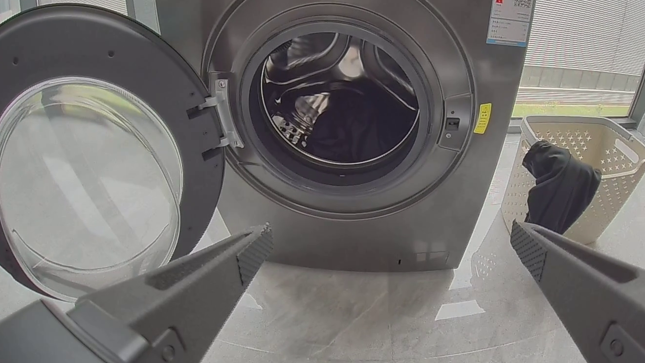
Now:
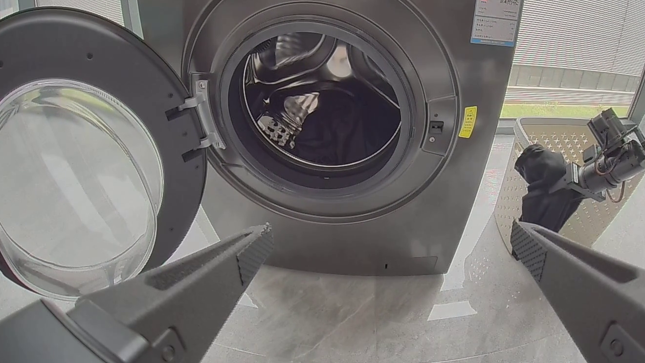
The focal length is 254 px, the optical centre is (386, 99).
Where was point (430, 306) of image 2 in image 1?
[439, 304]
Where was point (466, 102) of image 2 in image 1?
[481, 100]
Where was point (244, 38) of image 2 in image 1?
[267, 38]
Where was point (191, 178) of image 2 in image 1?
[210, 177]
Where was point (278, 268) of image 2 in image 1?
[291, 266]
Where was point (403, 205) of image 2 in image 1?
[419, 200]
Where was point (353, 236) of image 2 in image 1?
[368, 232]
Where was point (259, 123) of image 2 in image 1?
[274, 122]
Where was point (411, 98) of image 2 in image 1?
[429, 95]
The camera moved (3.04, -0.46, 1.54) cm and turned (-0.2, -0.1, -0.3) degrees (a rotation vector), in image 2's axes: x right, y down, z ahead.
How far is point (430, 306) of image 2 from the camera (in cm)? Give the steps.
Match in image 1: (439, 304)
Lens distortion: too large to triangulate
Estimated depth ≈ 50.6 cm
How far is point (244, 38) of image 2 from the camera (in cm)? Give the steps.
Match in image 1: (267, 38)
Lens distortion: too large to triangulate
Estimated depth ≈ 32.4 cm
